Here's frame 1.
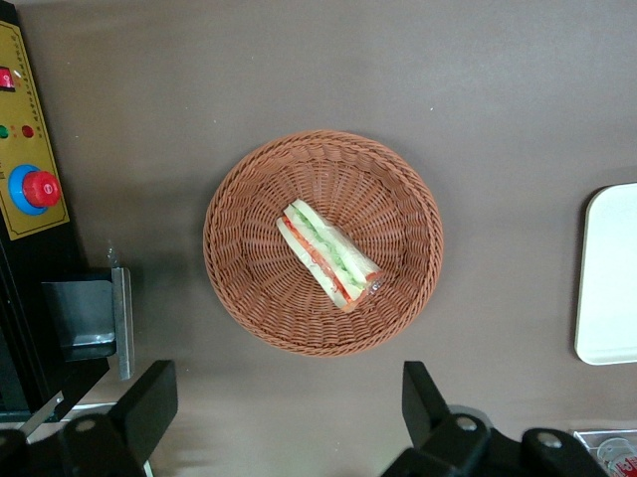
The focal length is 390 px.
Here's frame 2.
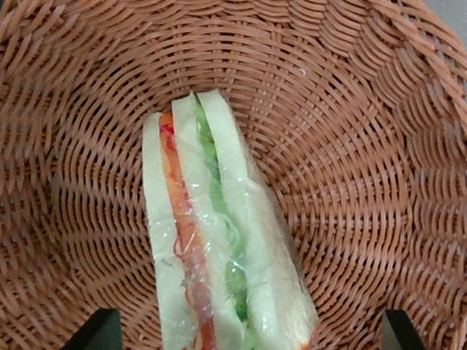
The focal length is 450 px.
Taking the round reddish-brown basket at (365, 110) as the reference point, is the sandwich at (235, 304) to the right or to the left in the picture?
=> Left
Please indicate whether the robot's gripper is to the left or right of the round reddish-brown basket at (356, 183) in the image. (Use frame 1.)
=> Left
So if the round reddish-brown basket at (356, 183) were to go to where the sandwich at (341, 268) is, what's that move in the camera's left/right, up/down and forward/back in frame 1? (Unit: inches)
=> Left by 0.9 in, down by 4.1 in, back by 2.7 in
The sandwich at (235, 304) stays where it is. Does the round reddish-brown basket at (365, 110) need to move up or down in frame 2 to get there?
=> Down
